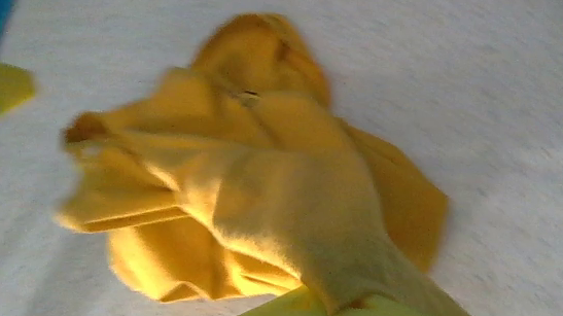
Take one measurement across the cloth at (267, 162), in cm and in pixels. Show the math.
True span ≈ 30.4 cm
Endpoints: (64, 142), (426, 179)
Apparent span = √((426 − 64)² + (179 − 142)²) = 364 px
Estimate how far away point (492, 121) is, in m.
0.34
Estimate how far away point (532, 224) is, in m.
0.31
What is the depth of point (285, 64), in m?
0.41
